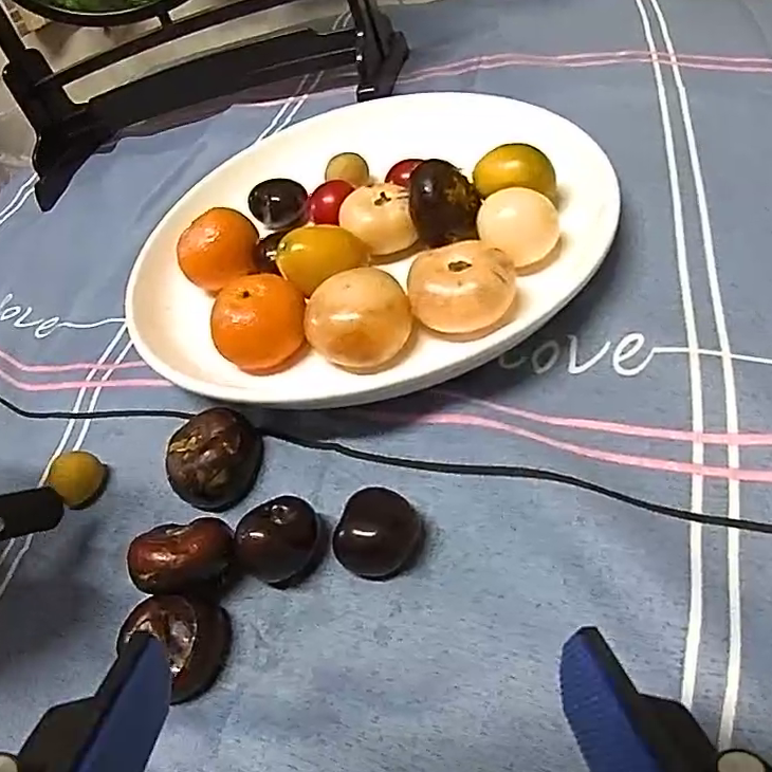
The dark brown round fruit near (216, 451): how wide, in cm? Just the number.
4.2
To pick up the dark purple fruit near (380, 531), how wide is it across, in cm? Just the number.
2.9
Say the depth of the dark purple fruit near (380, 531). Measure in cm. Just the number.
21.9
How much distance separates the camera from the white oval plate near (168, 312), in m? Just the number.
0.326
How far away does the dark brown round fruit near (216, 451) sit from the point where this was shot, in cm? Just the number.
25.7
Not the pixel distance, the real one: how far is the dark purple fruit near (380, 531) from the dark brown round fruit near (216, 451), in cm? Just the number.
8.1
